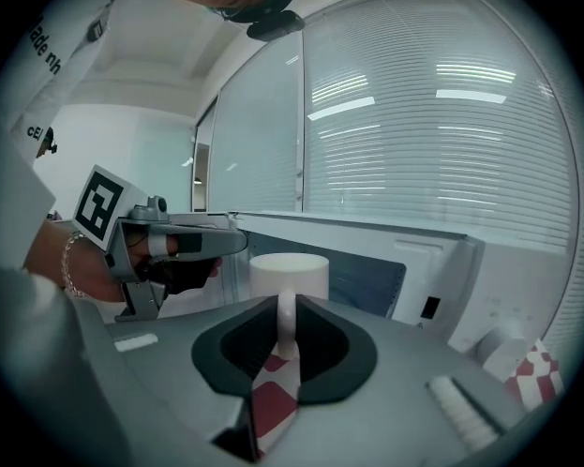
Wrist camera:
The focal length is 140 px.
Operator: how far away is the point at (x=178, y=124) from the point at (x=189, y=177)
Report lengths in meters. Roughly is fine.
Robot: Approx. 1.04m
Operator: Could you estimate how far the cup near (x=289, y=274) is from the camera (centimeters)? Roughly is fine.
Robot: Approx. 11cm
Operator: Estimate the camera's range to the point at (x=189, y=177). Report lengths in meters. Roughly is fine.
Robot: Approx. 2.06m
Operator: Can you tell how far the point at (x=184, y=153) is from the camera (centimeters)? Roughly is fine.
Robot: Approx. 191cm
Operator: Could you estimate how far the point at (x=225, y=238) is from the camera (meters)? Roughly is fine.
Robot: Approx. 0.15m
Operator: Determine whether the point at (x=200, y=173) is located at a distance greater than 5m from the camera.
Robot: No
